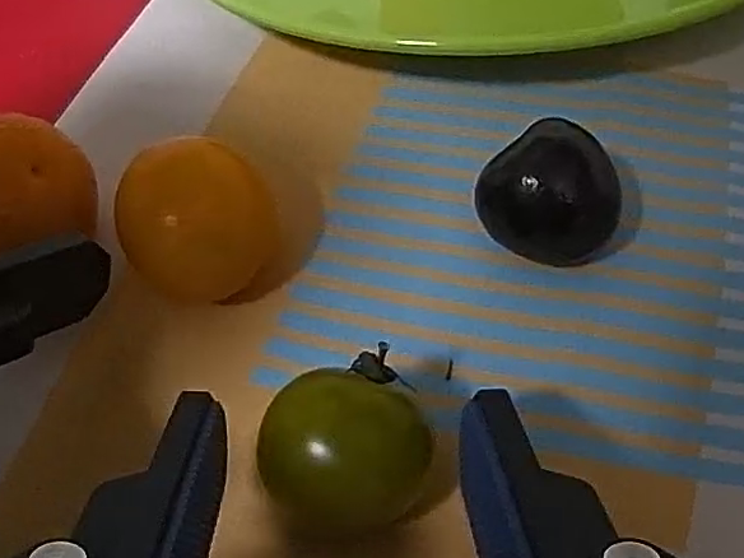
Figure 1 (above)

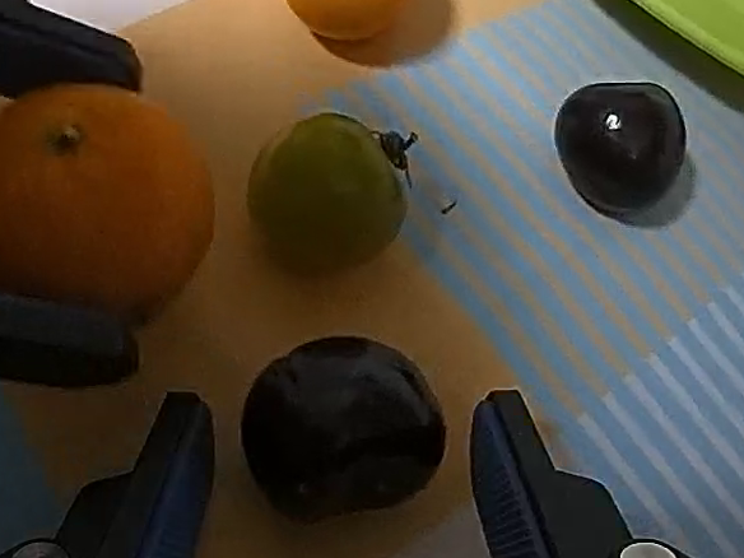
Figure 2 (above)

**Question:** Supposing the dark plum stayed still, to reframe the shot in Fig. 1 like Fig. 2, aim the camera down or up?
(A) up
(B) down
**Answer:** (A)

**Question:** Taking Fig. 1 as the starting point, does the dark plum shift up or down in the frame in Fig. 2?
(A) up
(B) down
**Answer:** (B)

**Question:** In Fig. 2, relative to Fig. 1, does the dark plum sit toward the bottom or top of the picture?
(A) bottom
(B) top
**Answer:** (A)

